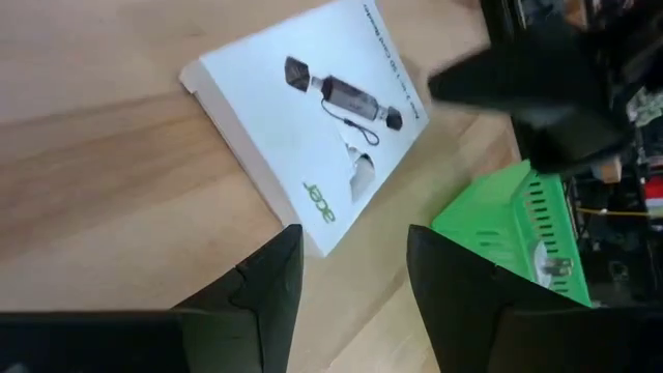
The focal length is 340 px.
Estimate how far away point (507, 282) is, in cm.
6.7
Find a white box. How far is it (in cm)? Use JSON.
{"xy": [303, 88], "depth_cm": 13.3}
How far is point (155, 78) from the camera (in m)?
0.106
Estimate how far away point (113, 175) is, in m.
0.094
